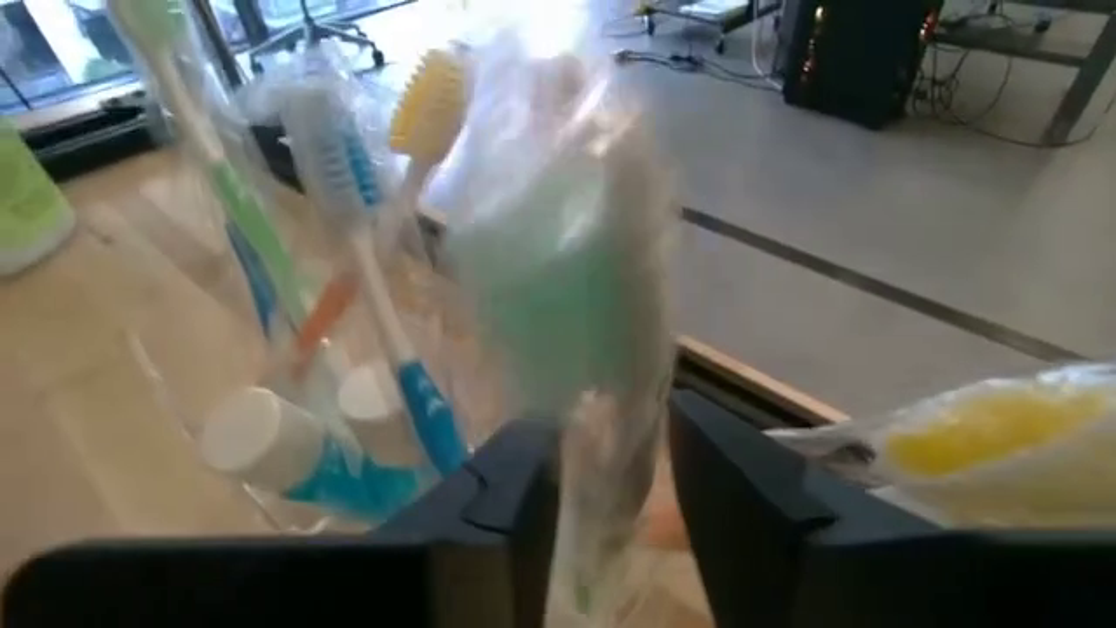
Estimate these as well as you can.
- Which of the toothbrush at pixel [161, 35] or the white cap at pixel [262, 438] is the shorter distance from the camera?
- The white cap.
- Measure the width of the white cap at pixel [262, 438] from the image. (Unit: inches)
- 0.8in.
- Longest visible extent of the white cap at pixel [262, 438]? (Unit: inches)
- 1.2in.
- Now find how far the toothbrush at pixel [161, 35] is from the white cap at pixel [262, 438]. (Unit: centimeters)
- 12.3cm.
